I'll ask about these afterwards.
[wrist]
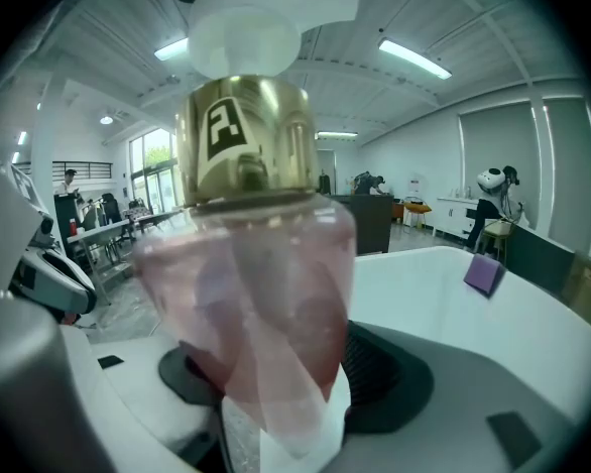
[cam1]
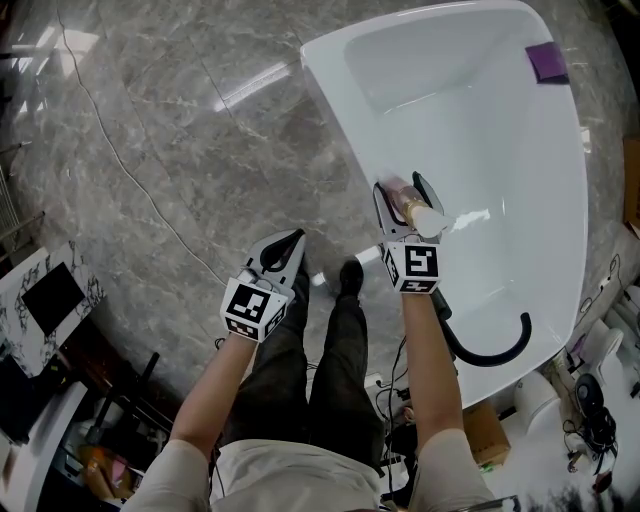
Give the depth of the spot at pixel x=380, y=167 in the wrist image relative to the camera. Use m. 4.69
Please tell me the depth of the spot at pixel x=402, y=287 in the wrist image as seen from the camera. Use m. 0.41
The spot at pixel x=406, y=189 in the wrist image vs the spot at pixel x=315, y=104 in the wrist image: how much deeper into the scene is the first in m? 0.74
